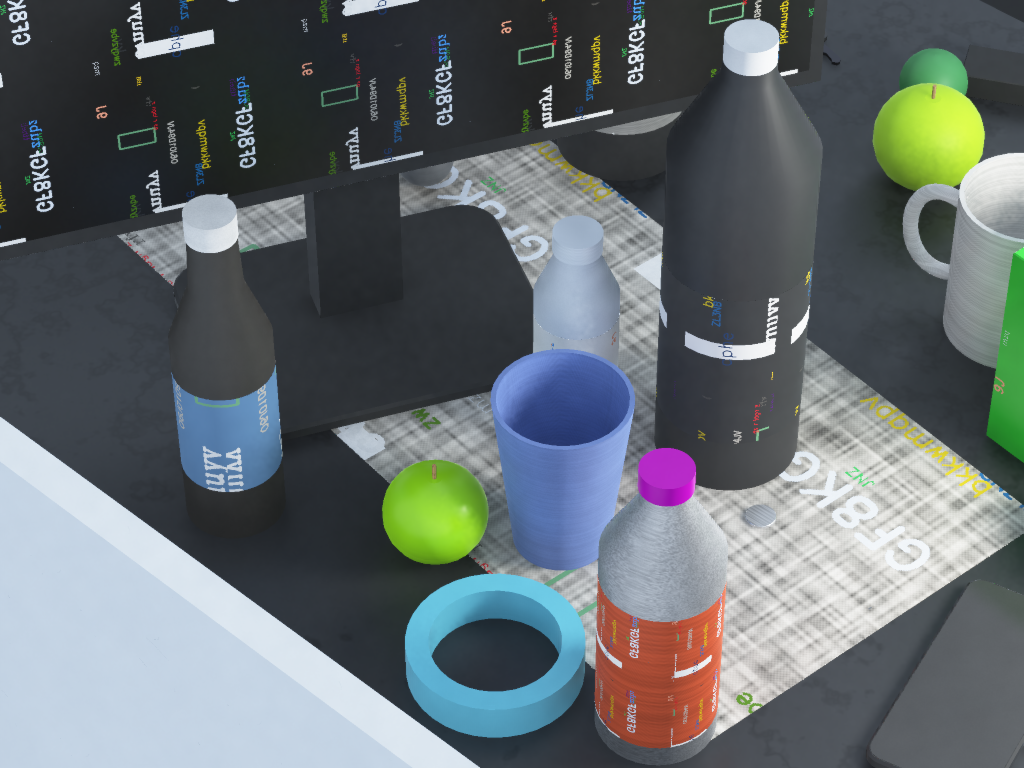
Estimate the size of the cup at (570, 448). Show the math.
True size ≈ 13.0 cm
Edges: (554, 349), (589, 563)
Apparent size = √((589 − 554)² + (563 − 349)²) = 217 px
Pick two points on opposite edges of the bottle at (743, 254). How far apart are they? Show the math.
True size ≈ 8.6 cm
Edges: (662, 248), (812, 260)
Apparent size = √((812 − 662)² + (260 − 248)²) = 150 px
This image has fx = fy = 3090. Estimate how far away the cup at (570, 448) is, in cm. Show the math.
Distance from the camera = focal length × true size / apparent size = 3090 × 13.0 / 217 = 185.1 cm
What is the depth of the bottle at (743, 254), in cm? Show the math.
Distance from the camera = focal length × true size / apparent size = 3090 × 8.6 / 150 = 177.2 cm
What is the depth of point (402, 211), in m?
2.06
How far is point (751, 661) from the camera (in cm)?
177.2
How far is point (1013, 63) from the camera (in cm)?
214.0
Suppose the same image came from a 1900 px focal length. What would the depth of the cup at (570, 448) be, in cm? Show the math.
Distance from the camera = focal length × true size / apparent size = 1900 × 13.0 / 217 = 113.8 cm
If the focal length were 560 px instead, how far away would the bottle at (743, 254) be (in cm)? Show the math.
Distance from the camera = focal length × true size / apparent size = 560 × 8.6 / 150 = 32.1 cm
